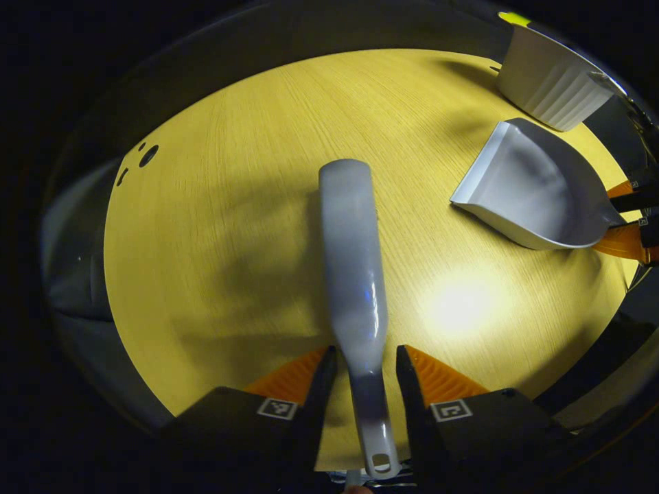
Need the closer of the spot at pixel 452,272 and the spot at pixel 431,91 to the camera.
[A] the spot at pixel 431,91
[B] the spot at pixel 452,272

B

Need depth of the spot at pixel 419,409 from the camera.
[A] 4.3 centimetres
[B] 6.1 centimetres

B

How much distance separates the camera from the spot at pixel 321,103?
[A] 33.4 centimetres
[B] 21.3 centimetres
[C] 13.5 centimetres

B

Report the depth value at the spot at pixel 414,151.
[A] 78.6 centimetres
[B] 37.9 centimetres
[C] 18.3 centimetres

C

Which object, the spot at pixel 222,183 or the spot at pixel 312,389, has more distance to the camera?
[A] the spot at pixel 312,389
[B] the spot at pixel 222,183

B

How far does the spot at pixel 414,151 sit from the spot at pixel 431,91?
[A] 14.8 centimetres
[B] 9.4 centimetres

A

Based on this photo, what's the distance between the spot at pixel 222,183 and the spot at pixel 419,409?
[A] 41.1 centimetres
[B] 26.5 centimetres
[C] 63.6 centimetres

B

